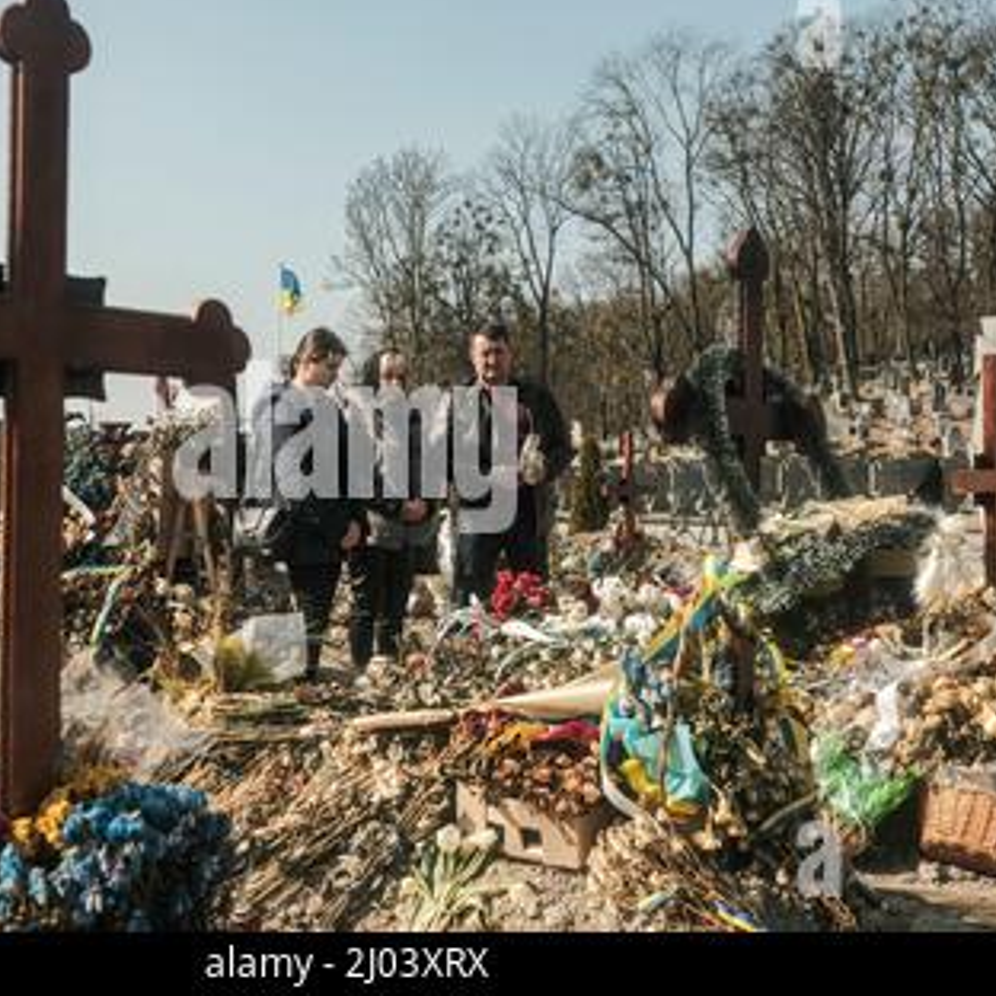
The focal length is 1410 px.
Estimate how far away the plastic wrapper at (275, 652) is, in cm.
496.5
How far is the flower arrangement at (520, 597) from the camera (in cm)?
550.4
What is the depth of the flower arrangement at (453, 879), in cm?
377.9
